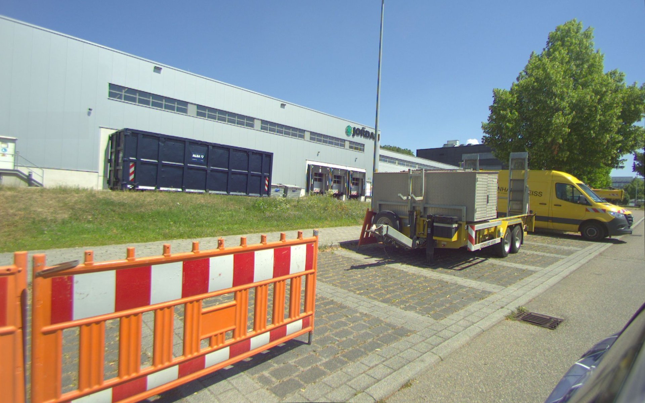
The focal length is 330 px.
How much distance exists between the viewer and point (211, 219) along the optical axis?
11.1 m

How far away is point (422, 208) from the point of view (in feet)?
24.5

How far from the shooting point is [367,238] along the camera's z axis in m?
8.70

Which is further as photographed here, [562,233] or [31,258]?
[562,233]

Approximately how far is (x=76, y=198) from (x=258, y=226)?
18.7 feet

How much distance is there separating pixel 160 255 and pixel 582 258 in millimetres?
9785

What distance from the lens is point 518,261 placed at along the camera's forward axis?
7.76 meters

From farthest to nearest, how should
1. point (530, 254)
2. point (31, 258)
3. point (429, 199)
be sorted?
point (530, 254) → point (429, 199) → point (31, 258)

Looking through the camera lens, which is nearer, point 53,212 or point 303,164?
point 53,212

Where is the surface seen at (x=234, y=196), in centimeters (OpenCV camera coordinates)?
(-373, -5, 1495)

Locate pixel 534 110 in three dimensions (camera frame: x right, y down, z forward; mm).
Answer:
(9338, -3636, 14415)

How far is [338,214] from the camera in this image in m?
13.9

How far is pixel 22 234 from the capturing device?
7607mm

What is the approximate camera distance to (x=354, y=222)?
13246 millimetres

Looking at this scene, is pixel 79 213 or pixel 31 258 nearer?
pixel 31 258

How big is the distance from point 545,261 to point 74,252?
33.3ft

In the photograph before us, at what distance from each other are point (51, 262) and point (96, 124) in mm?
26199

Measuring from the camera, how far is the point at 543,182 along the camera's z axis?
13.6 metres

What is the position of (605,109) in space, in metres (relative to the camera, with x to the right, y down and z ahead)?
(11.55, -3.41, 13.41)

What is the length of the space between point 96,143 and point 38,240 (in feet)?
78.0

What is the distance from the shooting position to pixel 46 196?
9.97 m

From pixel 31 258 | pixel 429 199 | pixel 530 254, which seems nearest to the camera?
pixel 31 258

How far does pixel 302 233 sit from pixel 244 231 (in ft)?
5.62
